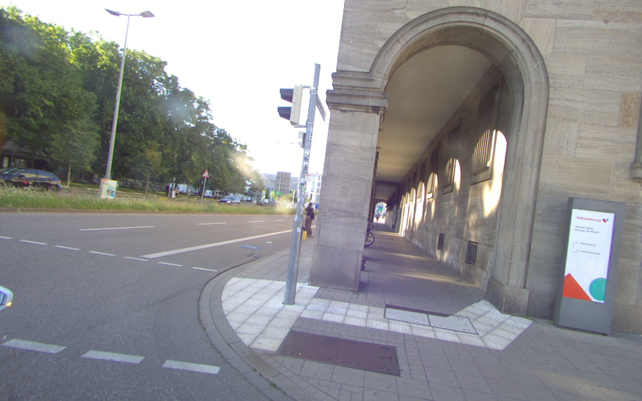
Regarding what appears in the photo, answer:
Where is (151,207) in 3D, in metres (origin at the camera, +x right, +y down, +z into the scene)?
(-8.74, -0.11, 16.89)

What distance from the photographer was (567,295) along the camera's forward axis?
5034 mm

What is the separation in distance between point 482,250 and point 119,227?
10.5 m

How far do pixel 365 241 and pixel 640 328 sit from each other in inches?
175

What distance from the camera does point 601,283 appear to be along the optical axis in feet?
16.3

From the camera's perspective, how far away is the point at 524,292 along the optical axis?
17.6 ft

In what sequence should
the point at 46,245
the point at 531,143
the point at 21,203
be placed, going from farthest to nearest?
1. the point at 21,203
2. the point at 46,245
3. the point at 531,143

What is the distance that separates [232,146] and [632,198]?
77.8 meters

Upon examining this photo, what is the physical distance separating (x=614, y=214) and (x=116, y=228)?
12031 millimetres

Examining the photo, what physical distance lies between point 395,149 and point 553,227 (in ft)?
48.0

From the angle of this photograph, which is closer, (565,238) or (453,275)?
(565,238)

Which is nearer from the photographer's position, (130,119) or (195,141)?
(130,119)

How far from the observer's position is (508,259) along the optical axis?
18.2 feet

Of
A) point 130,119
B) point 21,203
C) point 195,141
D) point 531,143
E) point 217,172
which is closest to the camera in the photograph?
point 531,143

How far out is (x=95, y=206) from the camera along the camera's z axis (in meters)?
13.2

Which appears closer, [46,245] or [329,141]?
[329,141]

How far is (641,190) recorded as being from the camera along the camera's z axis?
523 centimetres

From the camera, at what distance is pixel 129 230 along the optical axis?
10236 mm

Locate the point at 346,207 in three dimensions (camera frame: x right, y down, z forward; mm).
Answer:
(428, -33, 5927)

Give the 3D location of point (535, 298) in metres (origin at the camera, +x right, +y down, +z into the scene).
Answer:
(3.50, 1.40, 5.42)

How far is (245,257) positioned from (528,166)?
6.67 metres

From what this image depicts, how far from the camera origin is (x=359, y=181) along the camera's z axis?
5898 millimetres

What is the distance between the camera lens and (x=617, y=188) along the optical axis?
5.29 metres
